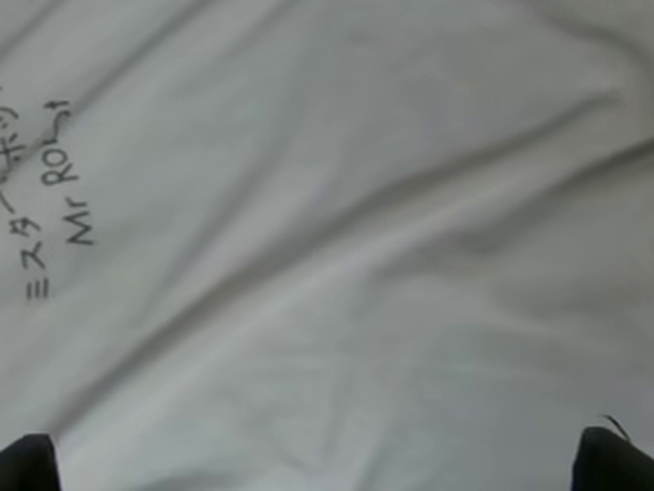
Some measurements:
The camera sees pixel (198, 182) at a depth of 31.9 cm.
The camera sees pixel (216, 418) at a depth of 33.3 cm.
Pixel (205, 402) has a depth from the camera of 33.4 cm.
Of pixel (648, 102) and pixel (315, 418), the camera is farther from pixel (315, 418).
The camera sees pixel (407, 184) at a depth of 29.6 cm.
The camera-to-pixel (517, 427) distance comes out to 29.7 cm.
